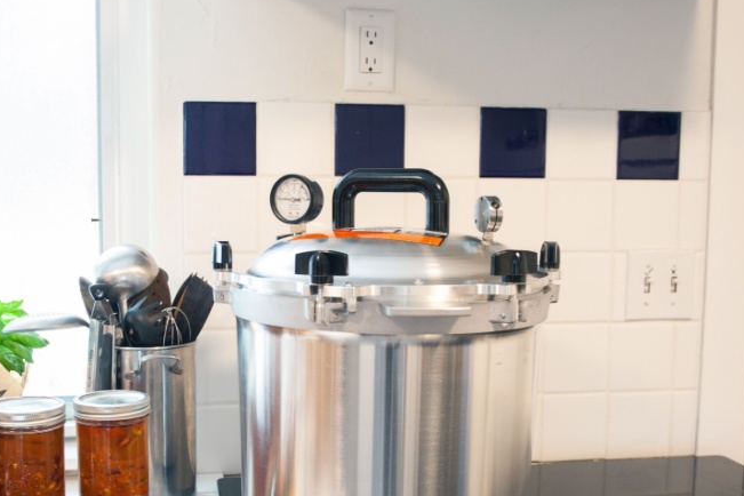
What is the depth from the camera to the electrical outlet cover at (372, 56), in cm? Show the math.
Opposite edges: (369, 9), (369, 91)
Actual size parallel to the image plane: about 11.7 cm
Size in the image = 91 - 9 = 82 px
Focal length: about 870 px
Distance from the camera = focal length * actual size / size in the image = 870 * 11.7 / 82 = 124.1 cm
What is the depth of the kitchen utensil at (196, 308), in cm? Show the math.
Opposite edges: (210, 285), (181, 344)
Actual size parallel to the image plane: about 8.6 cm
Size in the image = sqrt((210 - 181)^2 + (344 - 285)^2) = 66 px
Distance from the camera = focal length * actual size / size in the image = 870 * 8.6 / 66 = 113.4 cm
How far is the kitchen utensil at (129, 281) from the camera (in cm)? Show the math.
Opposite edges: (151, 255), (109, 299)
Actual size parallel to the image plane: about 7.5 cm
Size in the image = sqrt((151 - 109)^2 + (299 - 255)^2) = 61 px
Distance from the camera = focal length * actual size / size in the image = 870 * 7.5 / 61 = 107.0 cm
